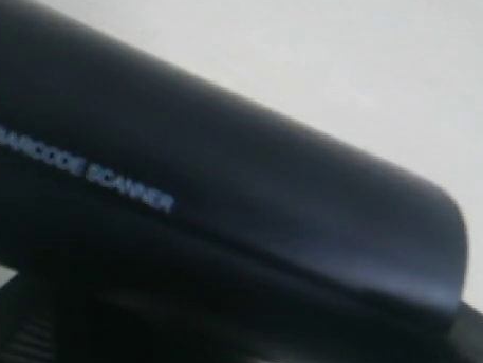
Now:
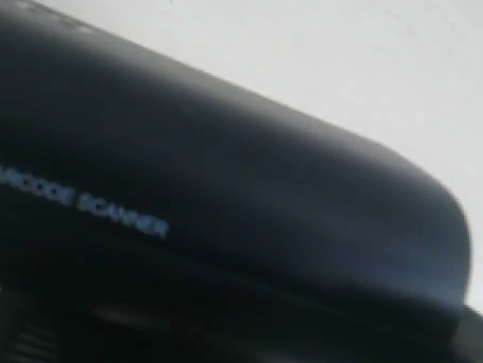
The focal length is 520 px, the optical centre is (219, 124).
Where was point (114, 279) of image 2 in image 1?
moved
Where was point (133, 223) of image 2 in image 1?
moved
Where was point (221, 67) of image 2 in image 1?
hidden
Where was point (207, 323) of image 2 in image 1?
moved
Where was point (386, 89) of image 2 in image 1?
out of view
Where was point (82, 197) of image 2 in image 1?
moved
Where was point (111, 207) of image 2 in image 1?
moved
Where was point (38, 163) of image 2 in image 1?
moved
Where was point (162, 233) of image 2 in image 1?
moved
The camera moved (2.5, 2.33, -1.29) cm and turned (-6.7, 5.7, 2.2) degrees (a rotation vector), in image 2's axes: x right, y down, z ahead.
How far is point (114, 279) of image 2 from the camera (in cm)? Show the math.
Same point in image 1: it moved, so can't triangulate
Estimated depth ≈ 7.3 cm
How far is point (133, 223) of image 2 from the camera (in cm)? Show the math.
Same point in image 1: it moved, so can't triangulate
Estimated depth ≈ 7.0 cm
